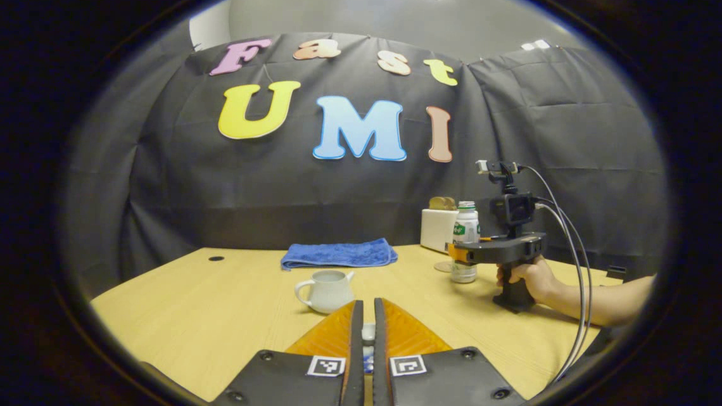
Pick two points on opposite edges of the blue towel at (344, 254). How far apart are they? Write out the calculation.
Actual span ≈ 35.7 cm
Edge pixels: (282, 258), (394, 251)
Apparent span = √((394 − 282)² + (258 − 251)²) = 112 px
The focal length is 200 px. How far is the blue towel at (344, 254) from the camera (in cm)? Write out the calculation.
Depth = focal length × actual span ÷ apparent span = 200 × 35.7 ÷ 112 = 63.8 cm
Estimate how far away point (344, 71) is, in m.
0.75
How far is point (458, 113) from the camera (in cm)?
90.2
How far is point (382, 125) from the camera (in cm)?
79.4
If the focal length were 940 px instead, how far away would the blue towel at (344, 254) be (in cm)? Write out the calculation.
Depth = focal length × actual span ÷ apparent span = 940 × 35.7 ÷ 112 = 299.6 cm
